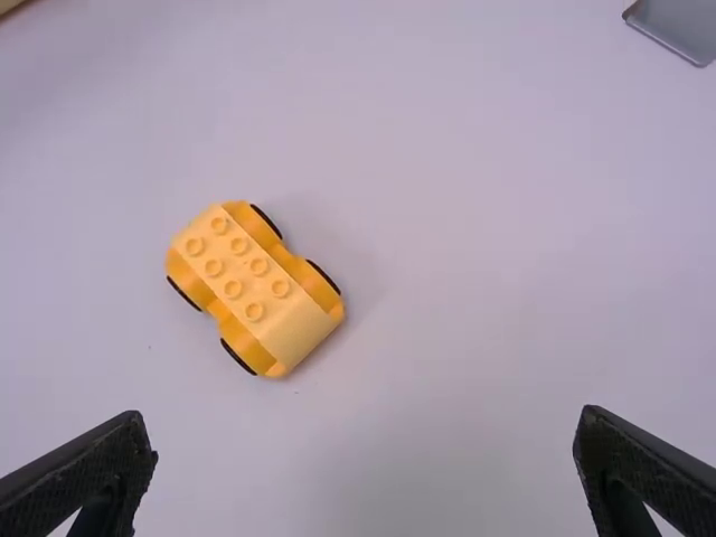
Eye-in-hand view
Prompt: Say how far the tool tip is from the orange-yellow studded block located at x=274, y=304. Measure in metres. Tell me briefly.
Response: 0.117m from the fingertips.

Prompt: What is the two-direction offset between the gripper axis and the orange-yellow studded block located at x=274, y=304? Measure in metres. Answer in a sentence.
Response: Shift 0.040m to the left and 0.029m down.

